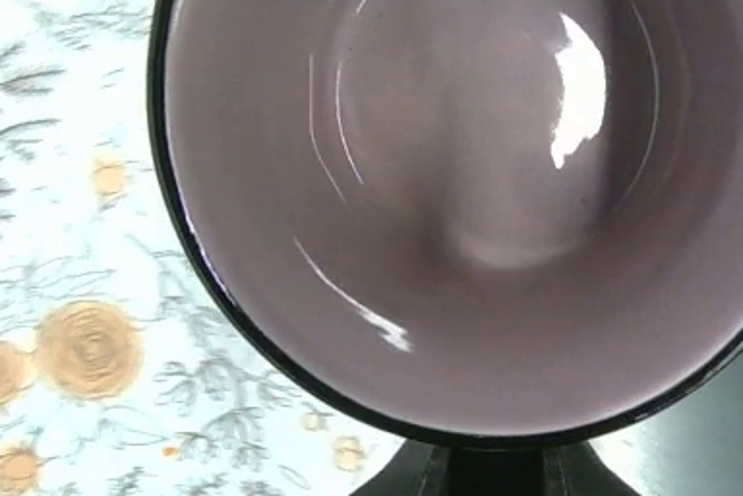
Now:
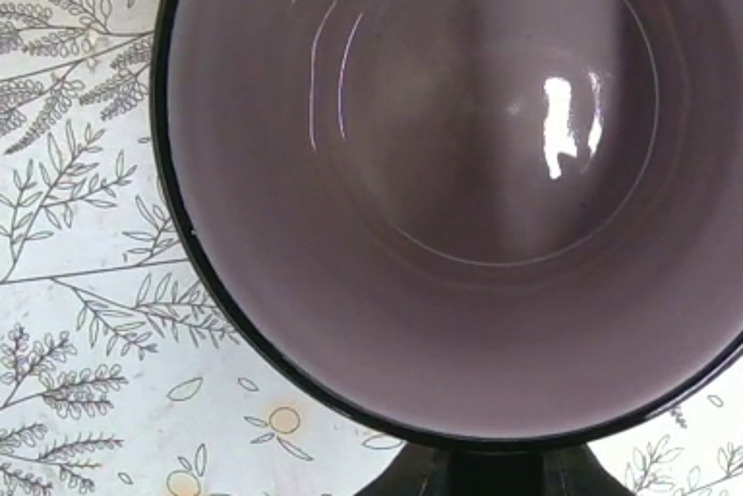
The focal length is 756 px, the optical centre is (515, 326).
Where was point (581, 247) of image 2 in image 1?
moved
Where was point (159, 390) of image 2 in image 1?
[91, 80]
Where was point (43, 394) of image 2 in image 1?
[1, 85]
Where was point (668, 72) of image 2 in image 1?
moved
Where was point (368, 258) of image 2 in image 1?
moved
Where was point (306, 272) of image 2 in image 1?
moved
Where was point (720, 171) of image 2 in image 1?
moved
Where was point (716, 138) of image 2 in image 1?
moved
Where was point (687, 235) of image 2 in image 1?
moved
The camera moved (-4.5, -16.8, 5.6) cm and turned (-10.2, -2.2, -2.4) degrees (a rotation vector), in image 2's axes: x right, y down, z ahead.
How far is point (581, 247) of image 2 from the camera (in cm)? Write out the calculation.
In image 1: it moved, so can't triangulate
Depth by eye ≈ 13.1 cm
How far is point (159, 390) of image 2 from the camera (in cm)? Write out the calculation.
In image 1: (91, 80)
Lens distortion: small
Without the rotation = (91, 80) rotated by (10.2, 2.2, 2.4) degrees = (110, -91)
Parallax in y = -91 - 390 = -481 px
Pixels from centre = -91 - 326 = -417 px
Depth = (focal length * move down - pixels from centre * move ahead) / parallax = (756 * (-16.8) - (-417) * 5.6) / (-481) = (-12700.8 - (-2335.2)) / (-481) = -10365.6 / (-481) = 21.6 cm
